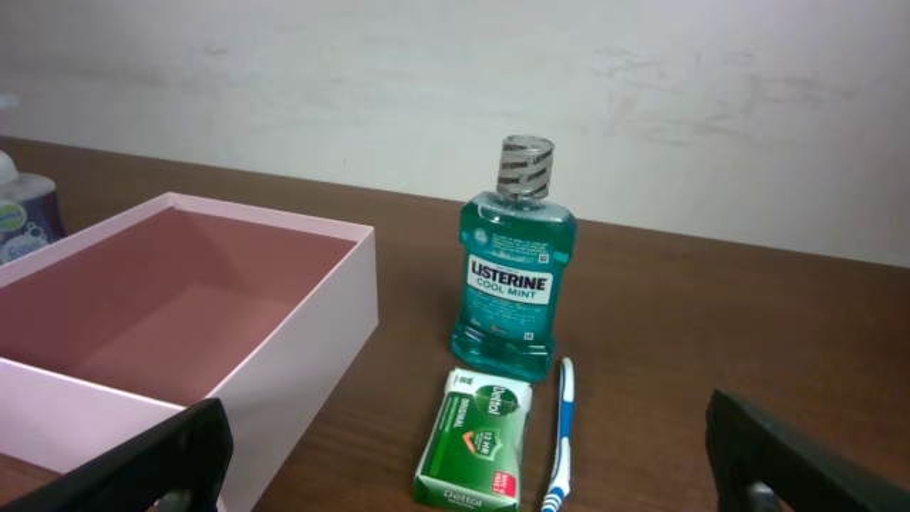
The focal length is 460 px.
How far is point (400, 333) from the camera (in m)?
0.390
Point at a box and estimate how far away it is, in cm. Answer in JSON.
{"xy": [196, 300], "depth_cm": 41.4}
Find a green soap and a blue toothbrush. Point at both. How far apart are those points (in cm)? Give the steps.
Green soap: pixel (469, 468), depth ≈ 24.9 cm
Blue toothbrush: pixel (558, 491), depth ≈ 25.6 cm
Gap across the image ≈ 5.2 cm
Depth gap = 25.6 − 24.9 = 0.7 cm
Distance = √(gap across the image² + depth gap²) = √(5.2² + 0.7²) = 5.2 cm
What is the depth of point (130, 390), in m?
0.319
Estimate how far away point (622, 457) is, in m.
0.290
